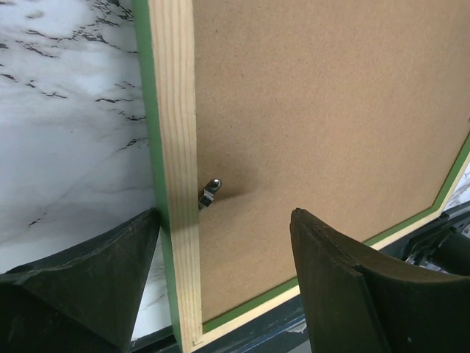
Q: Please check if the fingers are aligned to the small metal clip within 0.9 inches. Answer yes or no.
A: yes
